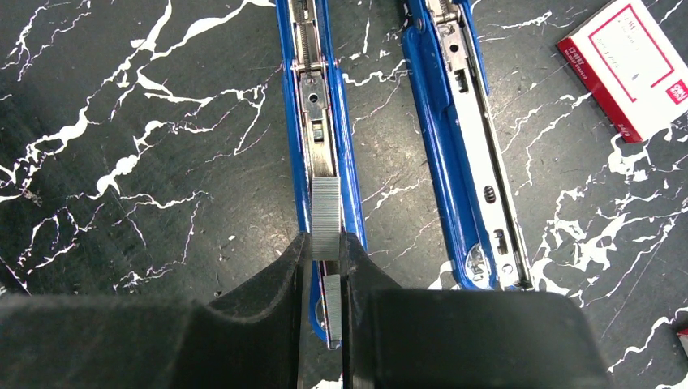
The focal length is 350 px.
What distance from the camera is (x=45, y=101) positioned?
0.190 metres

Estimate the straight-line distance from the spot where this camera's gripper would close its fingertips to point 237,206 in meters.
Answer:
0.070

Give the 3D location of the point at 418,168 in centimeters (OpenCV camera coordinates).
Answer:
(4.0, -1.6, 19.4)

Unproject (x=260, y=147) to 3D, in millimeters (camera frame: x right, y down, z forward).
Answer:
(-46, -28, 193)

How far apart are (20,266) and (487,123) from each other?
0.865 feet

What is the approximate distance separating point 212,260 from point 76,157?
0.094 m

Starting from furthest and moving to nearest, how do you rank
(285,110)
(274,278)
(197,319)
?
1. (285,110)
2. (274,278)
3. (197,319)

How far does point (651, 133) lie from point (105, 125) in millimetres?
292

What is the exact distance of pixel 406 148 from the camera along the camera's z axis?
193 millimetres

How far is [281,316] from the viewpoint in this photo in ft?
0.223

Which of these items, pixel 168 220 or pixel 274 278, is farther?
pixel 168 220

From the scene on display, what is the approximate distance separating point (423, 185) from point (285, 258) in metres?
0.108

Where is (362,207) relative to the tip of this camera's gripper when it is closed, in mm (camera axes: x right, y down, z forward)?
(18, -12, 46)

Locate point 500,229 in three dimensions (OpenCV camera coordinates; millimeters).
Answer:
(75, 15, 169)

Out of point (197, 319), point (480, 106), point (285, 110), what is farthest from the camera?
point (285, 110)

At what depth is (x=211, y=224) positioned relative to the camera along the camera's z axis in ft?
0.642

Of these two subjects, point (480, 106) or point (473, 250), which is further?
point (473, 250)

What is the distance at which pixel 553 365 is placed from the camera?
0.098 feet

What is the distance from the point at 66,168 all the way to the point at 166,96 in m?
0.069

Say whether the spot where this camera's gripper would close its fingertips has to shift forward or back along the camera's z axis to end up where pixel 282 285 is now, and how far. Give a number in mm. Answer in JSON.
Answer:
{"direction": "back", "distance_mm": 62}

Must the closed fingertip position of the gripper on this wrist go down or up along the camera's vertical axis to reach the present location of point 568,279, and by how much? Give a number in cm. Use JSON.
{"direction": "down", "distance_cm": 2.9}

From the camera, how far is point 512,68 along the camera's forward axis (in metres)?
0.190

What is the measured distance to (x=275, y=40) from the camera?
188 mm

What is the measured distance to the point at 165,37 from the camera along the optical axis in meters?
0.188

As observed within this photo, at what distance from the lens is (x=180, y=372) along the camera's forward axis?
1.33 inches
